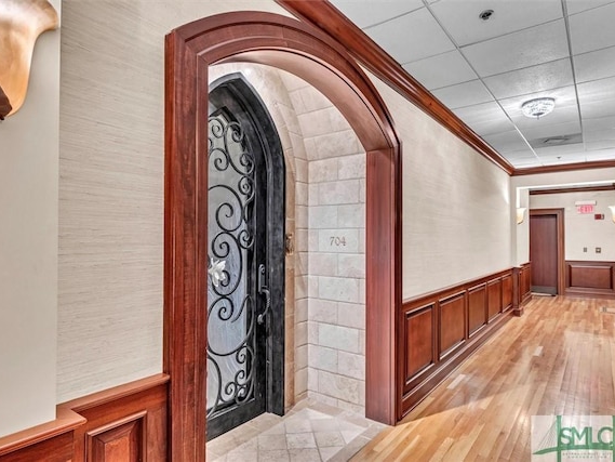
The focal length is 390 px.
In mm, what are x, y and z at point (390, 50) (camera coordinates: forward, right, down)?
(2692, 573, -1247)

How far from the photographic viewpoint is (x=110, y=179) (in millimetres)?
1218

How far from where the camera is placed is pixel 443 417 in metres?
3.07

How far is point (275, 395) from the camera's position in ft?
10.1

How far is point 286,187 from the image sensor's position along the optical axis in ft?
10.2

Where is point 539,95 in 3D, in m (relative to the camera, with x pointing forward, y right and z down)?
(3.55, 2.09, -1.22)

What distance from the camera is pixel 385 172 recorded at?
9.58 ft

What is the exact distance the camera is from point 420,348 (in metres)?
3.40

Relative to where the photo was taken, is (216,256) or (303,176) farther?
(303,176)

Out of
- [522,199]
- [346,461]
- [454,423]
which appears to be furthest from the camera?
[522,199]

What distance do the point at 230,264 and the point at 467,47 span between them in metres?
2.22

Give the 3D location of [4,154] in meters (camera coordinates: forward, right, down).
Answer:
(0.91, -0.73, -0.18)

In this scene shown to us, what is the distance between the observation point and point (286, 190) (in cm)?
309

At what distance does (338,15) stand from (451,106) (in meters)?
2.01

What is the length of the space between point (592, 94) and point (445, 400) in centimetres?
303

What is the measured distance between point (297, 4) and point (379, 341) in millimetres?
2285

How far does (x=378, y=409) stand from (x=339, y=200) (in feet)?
5.40

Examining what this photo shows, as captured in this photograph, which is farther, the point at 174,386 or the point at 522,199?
the point at 522,199

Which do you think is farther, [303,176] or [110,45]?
[303,176]

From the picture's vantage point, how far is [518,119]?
13.9ft

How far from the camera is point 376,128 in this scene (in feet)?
9.12

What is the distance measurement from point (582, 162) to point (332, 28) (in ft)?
20.0

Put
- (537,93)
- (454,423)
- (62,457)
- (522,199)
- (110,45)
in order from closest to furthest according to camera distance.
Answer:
(62,457) < (110,45) < (454,423) < (537,93) < (522,199)
